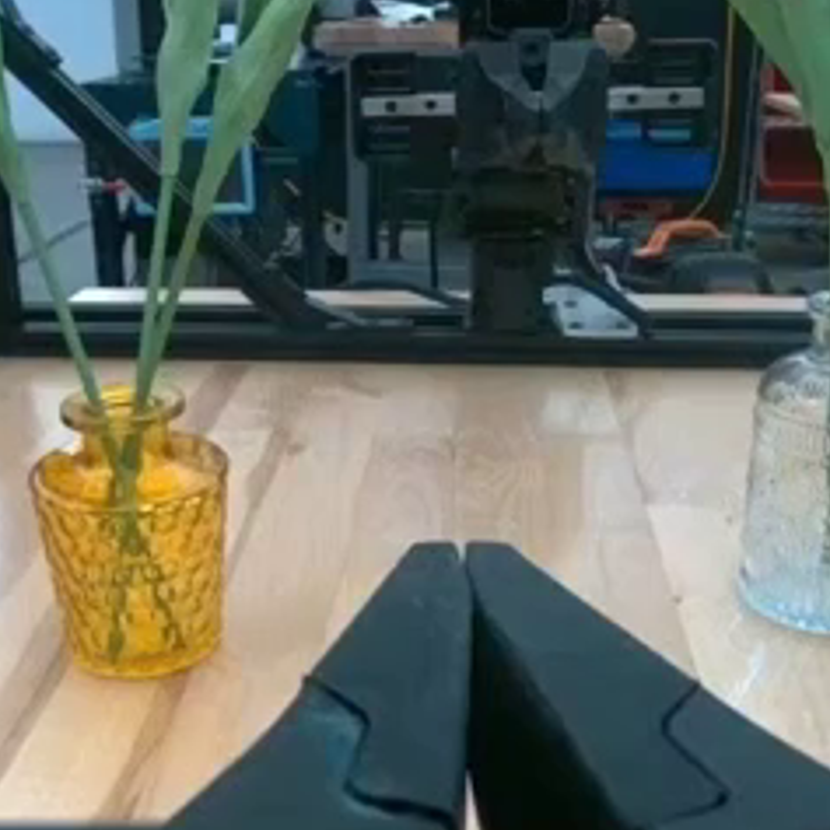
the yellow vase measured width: 0.064 meters
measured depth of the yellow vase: 0.403 meters
